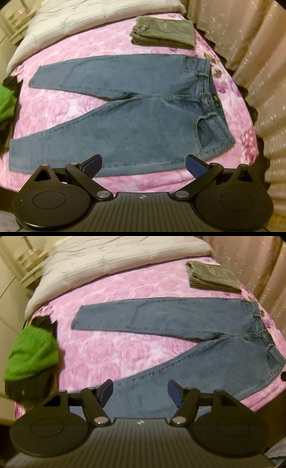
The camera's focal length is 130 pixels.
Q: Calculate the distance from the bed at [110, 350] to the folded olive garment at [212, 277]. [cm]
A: 59.6 centimetres
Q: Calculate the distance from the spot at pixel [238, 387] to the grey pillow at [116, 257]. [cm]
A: 88.6 centimetres
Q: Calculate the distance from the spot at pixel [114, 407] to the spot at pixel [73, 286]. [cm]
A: 78.3 centimetres
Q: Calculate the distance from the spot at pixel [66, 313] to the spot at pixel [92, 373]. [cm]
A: 40.8 centimetres
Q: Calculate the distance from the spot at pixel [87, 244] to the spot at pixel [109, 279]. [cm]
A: 62.7 centimetres
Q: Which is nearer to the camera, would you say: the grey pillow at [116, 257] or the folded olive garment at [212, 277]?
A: The folded olive garment
